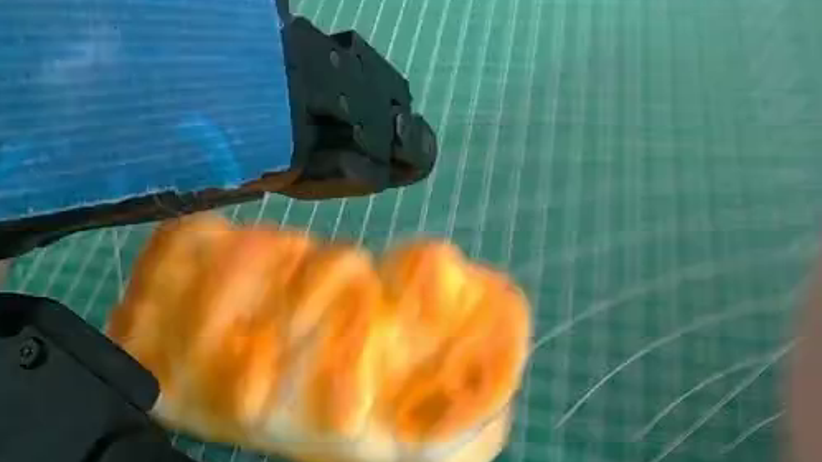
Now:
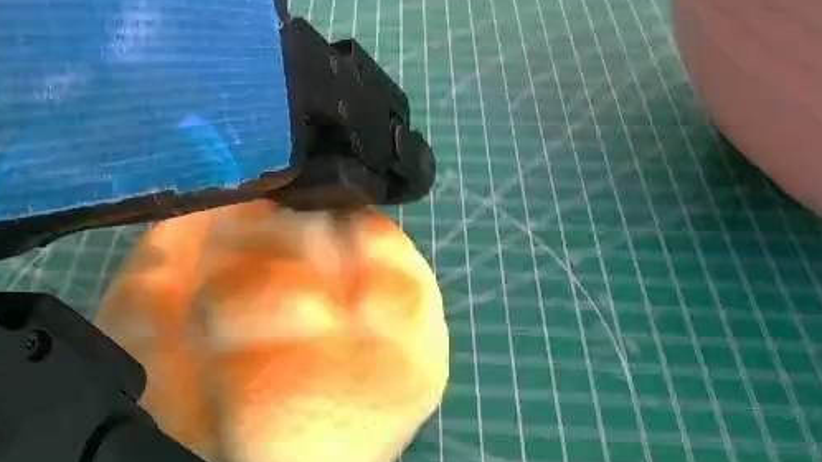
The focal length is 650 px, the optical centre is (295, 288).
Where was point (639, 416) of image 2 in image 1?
out of view
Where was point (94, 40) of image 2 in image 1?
moved
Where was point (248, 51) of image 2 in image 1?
moved
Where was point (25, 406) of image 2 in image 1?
on the gripper
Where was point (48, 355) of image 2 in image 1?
on the gripper
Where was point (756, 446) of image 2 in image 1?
out of view
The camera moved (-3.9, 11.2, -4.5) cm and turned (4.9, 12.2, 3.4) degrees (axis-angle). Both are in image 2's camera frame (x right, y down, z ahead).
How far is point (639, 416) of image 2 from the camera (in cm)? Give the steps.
Same point in image 1: out of view, so can't triangulate
Depth by eye ~ 15.5 cm
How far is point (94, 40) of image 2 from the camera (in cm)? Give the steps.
Same point in image 1: it moved, so can't triangulate
Depth by eye ~ 6.4 cm
